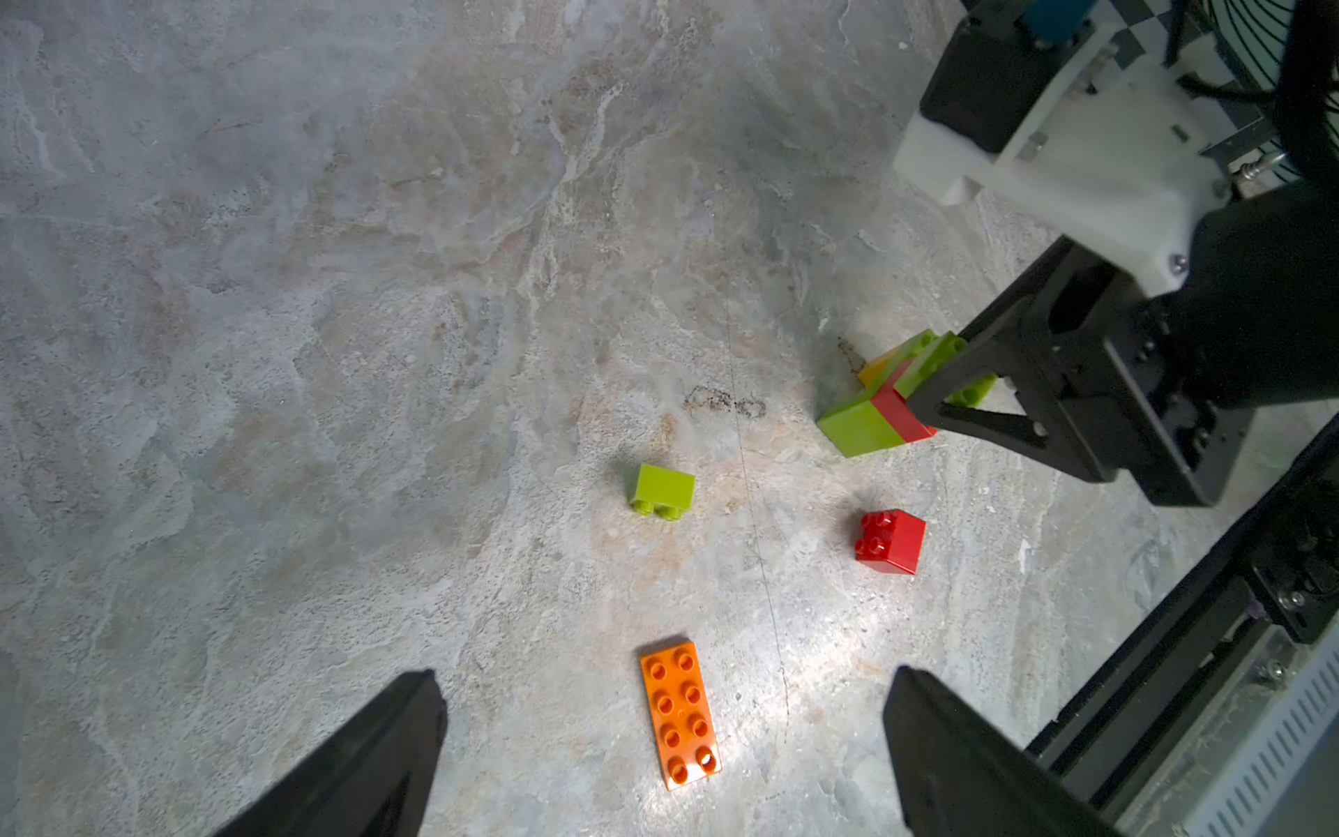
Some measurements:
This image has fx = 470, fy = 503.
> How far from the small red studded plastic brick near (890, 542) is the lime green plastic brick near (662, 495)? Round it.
14 centimeters
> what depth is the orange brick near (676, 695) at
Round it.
26 centimeters
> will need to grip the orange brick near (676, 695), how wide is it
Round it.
3 centimeters
